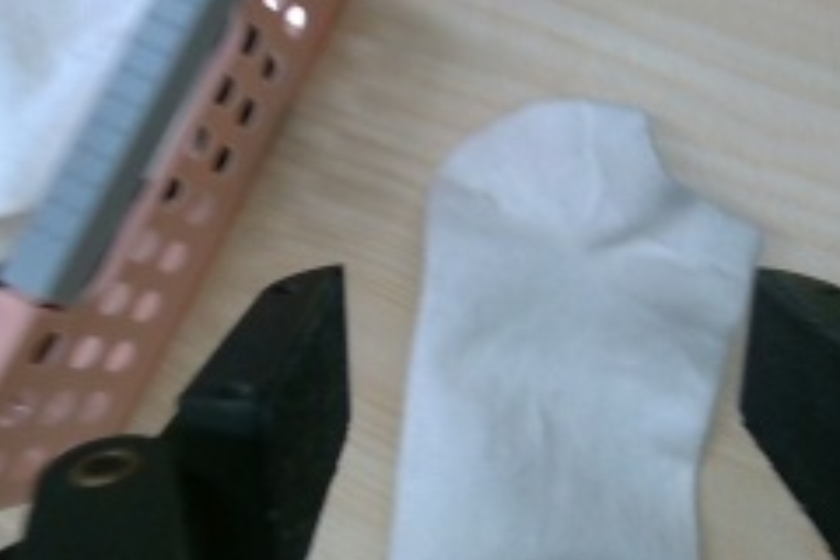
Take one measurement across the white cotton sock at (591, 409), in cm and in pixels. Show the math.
True size ≈ 8.1 cm
Edges: (411, 389), (707, 423)
Size in the image = √((707 - 411)² + (423 - 389)²) = 298 px
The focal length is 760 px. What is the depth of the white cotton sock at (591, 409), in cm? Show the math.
Distance = focal length × true size / size in the image = 760 × 8.1 / 298 = 20.7 cm
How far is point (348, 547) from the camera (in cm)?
20.9
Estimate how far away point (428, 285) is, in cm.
22.0
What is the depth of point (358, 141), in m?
0.231
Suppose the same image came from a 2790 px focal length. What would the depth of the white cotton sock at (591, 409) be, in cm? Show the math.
Distance = focal length × true size / size in the image = 2790 × 8.1 / 298 = 75.8 cm
